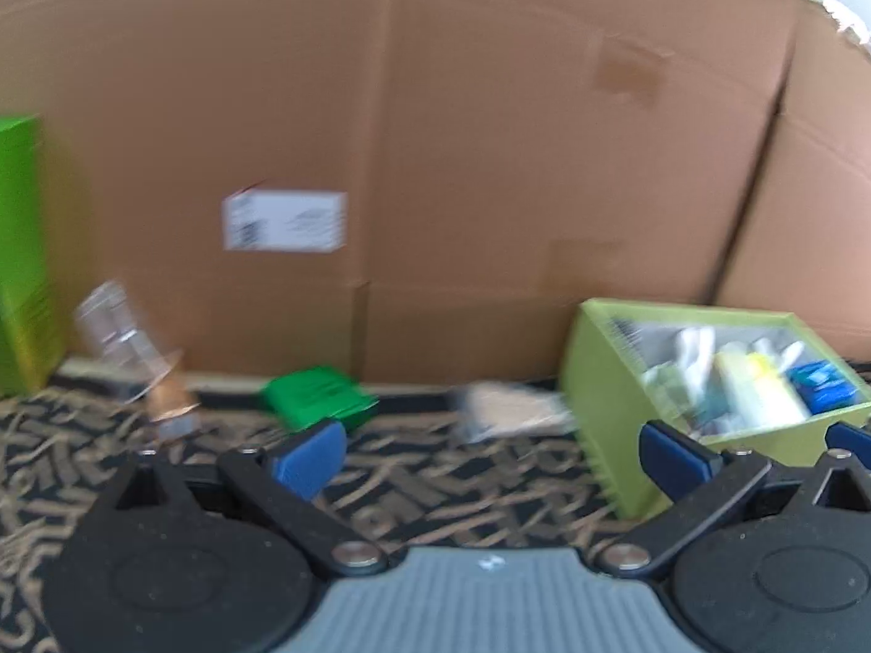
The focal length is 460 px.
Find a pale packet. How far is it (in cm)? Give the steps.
Location: (514, 408)
Opposite edges: (456, 415), (564, 404)
Apparent size = √((564 - 456)² + (415 - 404)²) = 109 px
Physical size ≈ 9.2 cm
Depth = focal length · physical size / apparent size = 460 · 9.2 / 109 = 38.8 cm
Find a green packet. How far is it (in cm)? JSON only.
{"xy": [319, 395], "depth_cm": 31.6}
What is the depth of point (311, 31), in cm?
23.2
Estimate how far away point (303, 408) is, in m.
0.298
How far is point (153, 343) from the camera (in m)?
0.275
